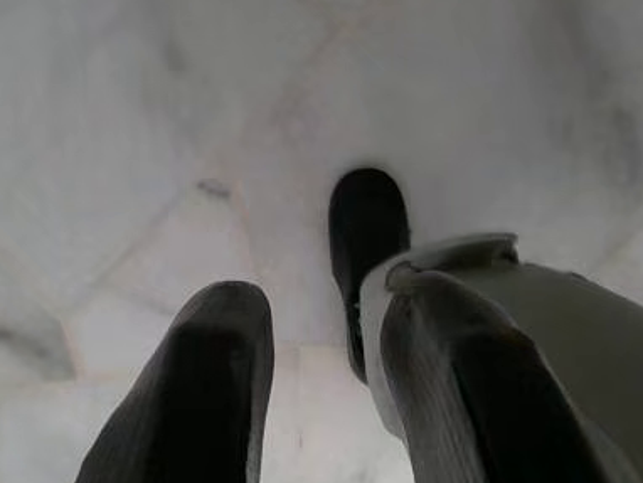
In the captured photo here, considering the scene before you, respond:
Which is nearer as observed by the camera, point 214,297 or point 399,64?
point 214,297

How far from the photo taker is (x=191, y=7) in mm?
632

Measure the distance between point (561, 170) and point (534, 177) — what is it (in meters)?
0.025

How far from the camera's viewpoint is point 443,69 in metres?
0.631

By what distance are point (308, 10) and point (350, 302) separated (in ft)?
0.887

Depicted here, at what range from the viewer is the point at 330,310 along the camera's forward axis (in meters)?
0.647

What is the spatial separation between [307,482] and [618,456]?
63.0 centimetres

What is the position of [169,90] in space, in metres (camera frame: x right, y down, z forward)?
(-0.143, -0.142, 0.637)

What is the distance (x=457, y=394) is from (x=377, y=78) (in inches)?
23.07

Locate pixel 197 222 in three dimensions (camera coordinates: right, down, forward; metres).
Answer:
(-0.118, -0.017, 0.646)

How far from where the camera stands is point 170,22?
634 millimetres

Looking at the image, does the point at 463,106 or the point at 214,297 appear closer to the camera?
the point at 214,297

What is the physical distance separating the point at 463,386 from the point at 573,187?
0.607m

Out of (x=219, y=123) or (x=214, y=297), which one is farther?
(x=219, y=123)

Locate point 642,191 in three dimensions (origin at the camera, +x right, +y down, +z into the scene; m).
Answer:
(0.288, -0.045, 0.634)

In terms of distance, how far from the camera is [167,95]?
637 mm

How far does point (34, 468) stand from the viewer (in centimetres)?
67.2

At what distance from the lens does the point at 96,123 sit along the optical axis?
641mm

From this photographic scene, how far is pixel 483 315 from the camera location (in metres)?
0.082

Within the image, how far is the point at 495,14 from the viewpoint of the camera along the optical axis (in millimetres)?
629

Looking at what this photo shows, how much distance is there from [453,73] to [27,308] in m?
0.465
